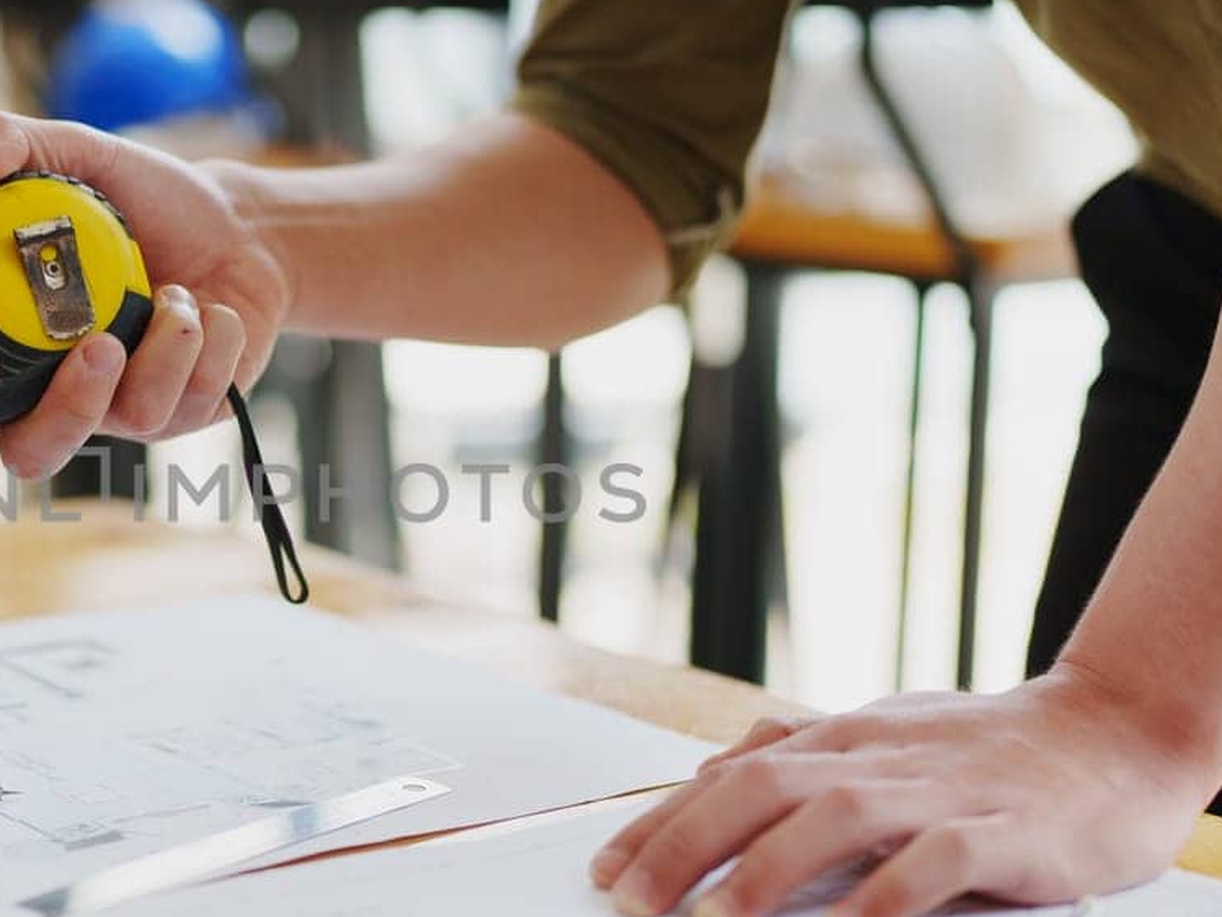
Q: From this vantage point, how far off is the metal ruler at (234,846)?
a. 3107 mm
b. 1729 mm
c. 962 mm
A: c. 962 mm
